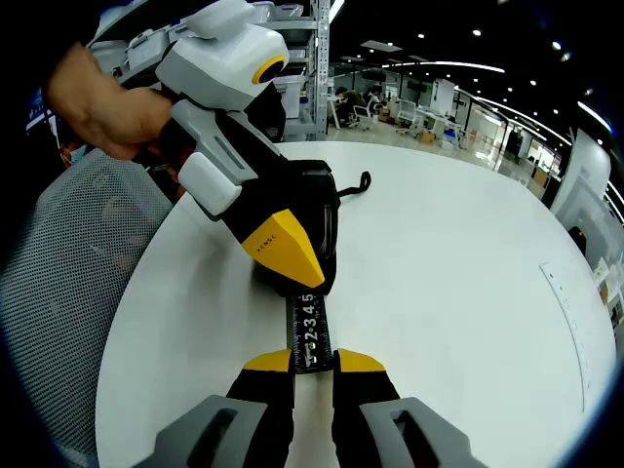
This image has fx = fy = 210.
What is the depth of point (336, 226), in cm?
13.6
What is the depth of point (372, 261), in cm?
18.5
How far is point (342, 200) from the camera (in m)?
0.26
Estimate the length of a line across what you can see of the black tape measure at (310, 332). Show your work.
Real size ≈ 2.5 cm
Edge pixels: (288, 336), (328, 330)
Size in the image = sqrt((328 - 288)^2 + (336 - 330)^2) = 40 px
